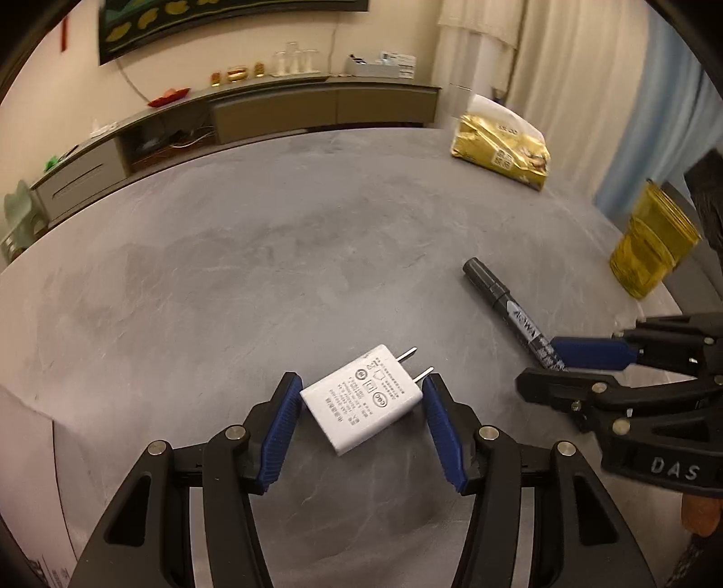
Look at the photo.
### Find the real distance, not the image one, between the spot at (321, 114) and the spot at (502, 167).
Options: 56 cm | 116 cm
116 cm

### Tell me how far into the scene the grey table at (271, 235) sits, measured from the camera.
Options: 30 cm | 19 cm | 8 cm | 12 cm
19 cm

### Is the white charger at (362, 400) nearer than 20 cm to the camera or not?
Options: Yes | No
Yes

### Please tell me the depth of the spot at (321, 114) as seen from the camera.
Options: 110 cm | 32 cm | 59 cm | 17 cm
110 cm

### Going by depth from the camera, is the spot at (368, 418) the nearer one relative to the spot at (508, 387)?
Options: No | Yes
Yes

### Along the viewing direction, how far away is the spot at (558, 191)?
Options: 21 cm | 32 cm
32 cm

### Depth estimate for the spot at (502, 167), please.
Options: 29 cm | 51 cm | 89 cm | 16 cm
29 cm

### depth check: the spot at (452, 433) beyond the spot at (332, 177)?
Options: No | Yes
No

